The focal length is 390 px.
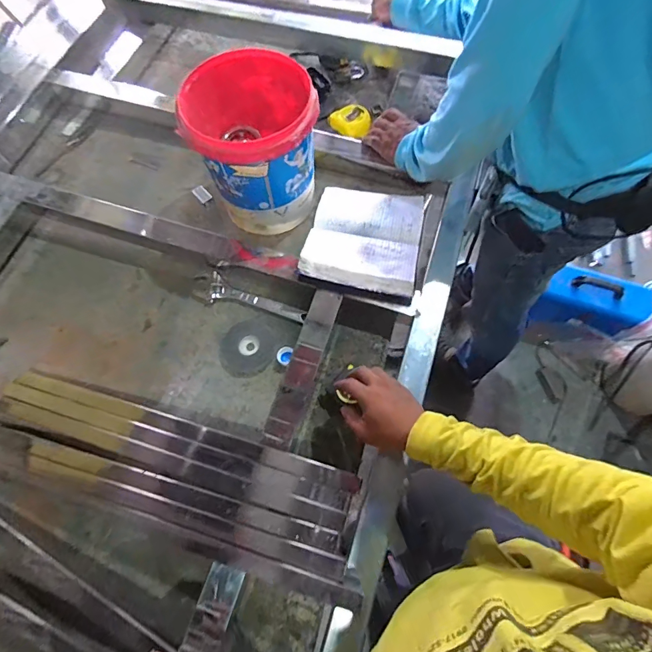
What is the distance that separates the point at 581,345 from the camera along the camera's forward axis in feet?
4.645

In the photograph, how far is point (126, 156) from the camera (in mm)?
914

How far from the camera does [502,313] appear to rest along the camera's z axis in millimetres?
945

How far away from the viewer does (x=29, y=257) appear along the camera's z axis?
815 millimetres

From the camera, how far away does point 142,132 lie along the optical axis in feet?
3.125

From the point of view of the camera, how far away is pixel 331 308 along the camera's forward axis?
696 mm

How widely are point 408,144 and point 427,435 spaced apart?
0.546 metres

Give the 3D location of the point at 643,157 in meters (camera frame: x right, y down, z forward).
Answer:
(0.488, -0.260, 0.592)

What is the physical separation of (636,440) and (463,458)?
1.321m

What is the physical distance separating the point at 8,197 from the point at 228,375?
59.3 cm

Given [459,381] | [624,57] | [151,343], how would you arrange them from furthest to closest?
[459,381], [151,343], [624,57]

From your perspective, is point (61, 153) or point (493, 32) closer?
point (493, 32)

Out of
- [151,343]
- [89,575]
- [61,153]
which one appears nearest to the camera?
[89,575]

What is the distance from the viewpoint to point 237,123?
0.786 metres

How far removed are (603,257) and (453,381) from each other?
87.1 centimetres

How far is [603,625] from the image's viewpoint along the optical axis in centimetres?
26.9

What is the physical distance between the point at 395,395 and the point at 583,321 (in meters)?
1.170

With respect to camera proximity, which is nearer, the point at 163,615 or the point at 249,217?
the point at 163,615

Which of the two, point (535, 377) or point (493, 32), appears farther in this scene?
point (535, 377)

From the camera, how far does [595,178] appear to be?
0.623 m

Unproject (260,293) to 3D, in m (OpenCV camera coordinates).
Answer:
(-0.129, -0.064, 0.759)

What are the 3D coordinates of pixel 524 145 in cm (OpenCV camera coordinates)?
(32.4, -29.5, 63.0)

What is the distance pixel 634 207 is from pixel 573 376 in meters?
0.922
